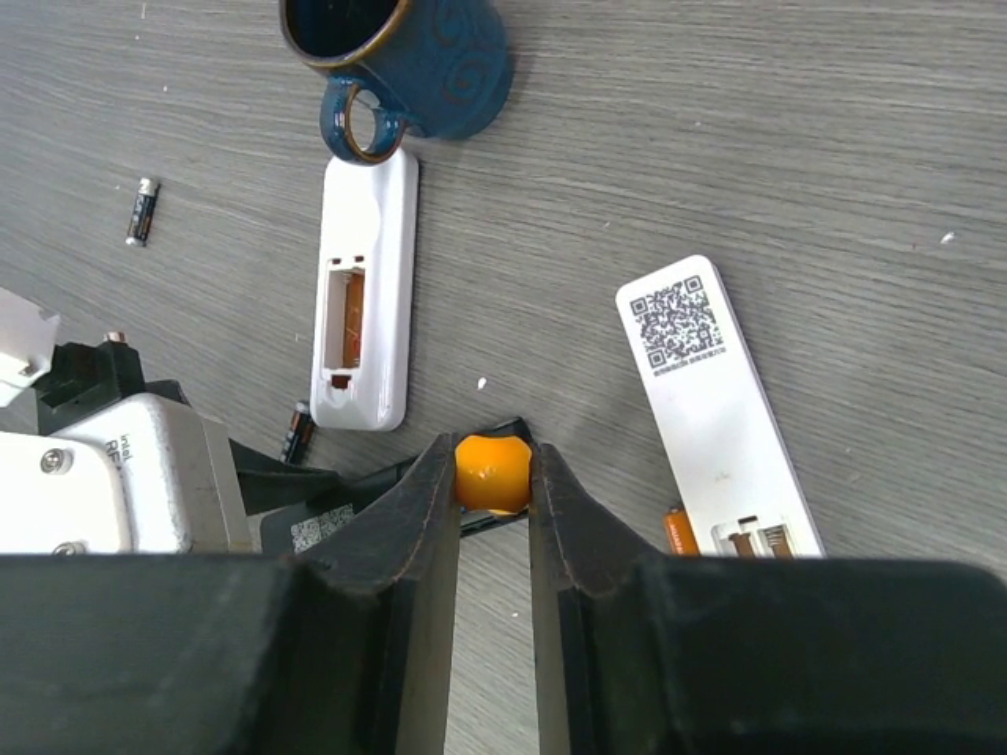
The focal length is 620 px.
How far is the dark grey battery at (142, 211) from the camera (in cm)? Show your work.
True size ≈ 4.2 cm
Endpoints: (135, 246), (150, 180)
Size in the image = √((150 - 135)² + (246 - 180)²) = 68 px
Depth = focal length × true size / size in the image = 620 × 4.2 / 68 = 38.3 cm
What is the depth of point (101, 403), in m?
0.133
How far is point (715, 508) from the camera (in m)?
0.199
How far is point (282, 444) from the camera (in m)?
0.319
